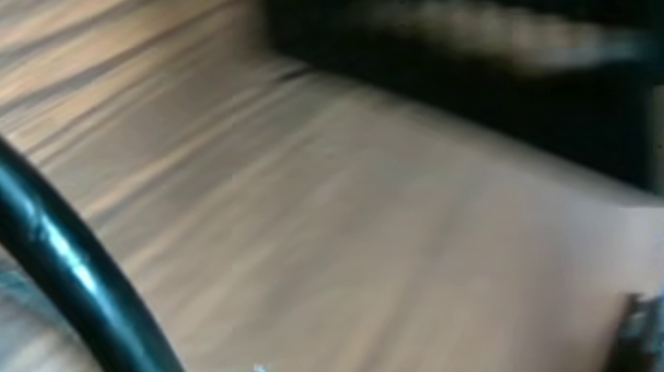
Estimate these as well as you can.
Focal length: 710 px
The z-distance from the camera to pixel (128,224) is 153mm.
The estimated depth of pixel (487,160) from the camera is 306mm.
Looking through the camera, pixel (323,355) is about 218mm away.
